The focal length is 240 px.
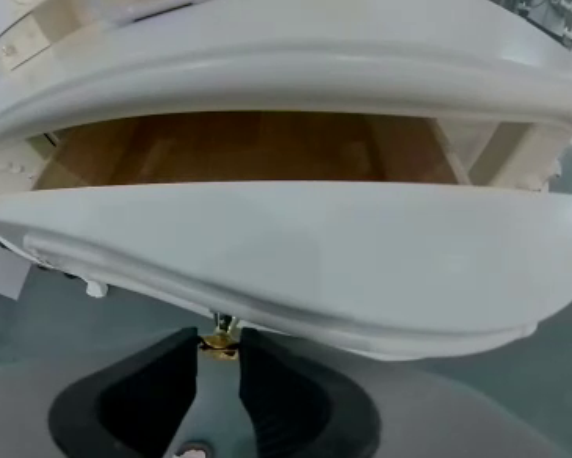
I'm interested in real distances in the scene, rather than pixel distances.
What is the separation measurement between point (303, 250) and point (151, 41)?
0.443 feet

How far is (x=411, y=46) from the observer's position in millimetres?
77

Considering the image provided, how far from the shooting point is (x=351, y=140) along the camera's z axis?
0.235 m

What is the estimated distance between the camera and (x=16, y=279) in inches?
26.77

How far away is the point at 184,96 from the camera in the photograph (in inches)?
3.55

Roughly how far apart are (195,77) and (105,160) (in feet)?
0.677

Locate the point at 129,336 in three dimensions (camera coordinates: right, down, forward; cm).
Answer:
(-52.2, 38.7, 66.2)

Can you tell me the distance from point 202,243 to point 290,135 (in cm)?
18.9

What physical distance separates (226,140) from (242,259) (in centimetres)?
19.3

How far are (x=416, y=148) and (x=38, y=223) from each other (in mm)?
242

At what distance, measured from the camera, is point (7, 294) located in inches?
24.68

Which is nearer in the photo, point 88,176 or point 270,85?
point 270,85

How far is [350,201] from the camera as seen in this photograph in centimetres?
8.7

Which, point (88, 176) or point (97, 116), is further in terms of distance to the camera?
point (88, 176)

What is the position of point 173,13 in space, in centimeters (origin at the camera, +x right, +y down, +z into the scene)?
(-7.6, -16.9, 12.8)

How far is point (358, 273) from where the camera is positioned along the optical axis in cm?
8.0

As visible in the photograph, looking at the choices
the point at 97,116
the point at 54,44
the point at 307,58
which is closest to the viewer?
the point at 307,58

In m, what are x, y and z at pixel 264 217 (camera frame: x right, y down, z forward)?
(-0.008, -0.004, 0.087)

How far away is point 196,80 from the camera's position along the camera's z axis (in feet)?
0.275

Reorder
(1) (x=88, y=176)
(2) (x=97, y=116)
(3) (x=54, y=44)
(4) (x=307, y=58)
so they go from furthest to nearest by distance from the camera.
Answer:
(3) (x=54, y=44) → (1) (x=88, y=176) → (2) (x=97, y=116) → (4) (x=307, y=58)

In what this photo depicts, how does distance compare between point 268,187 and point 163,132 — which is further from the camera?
point 163,132

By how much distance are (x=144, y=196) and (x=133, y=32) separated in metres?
0.139

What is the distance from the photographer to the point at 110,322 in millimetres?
678
